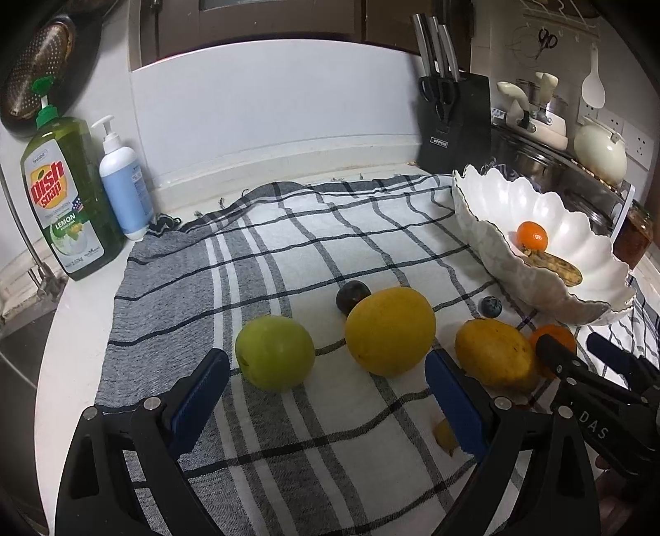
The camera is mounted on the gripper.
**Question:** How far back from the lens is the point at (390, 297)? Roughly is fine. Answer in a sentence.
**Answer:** The distance from the camera to the point at (390, 297) is 6 inches.

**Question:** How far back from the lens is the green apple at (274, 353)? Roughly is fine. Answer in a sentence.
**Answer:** The distance from the camera to the green apple at (274, 353) is 5 inches.

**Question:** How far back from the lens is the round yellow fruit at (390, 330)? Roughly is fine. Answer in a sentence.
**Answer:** The distance from the camera to the round yellow fruit at (390, 330) is 5 inches.

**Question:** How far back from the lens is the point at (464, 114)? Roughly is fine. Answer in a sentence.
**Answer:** The distance from the camera to the point at (464, 114) is 13 inches.

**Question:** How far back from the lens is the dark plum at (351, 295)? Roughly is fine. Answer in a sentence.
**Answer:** The distance from the camera to the dark plum at (351, 295) is 8 inches.

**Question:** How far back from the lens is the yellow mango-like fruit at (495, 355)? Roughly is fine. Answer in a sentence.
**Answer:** The distance from the camera to the yellow mango-like fruit at (495, 355) is 5 inches.

